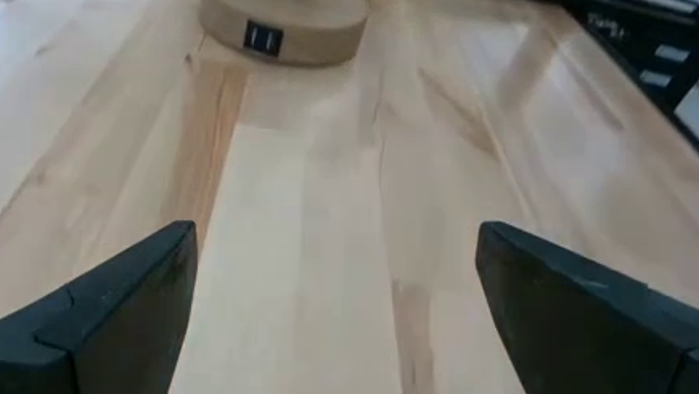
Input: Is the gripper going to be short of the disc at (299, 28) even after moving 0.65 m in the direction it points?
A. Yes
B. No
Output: B
